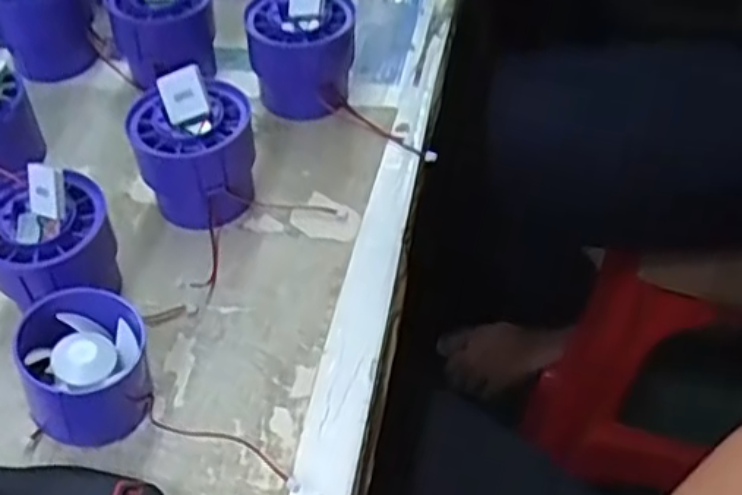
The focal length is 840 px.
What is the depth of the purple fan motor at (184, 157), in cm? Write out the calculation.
Edge pixels: (205, 80), (204, 229)
True size ≈ 6.9 cm
Size in pixels = √((205 - 204)² + (229 - 80)²) = 149 px
Distance = focal length · true size / size in pixels = 840 · 6.9 / 149 = 38.9 cm
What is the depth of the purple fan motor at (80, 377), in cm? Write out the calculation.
Edge pixels: (82, 288), (82, 447)
True size ≈ 6.3 cm
Size in pixels = 447 - 288 = 159 px
Distance = focal length · true size / size in pixels = 840 · 6.3 / 159 = 33.3 cm
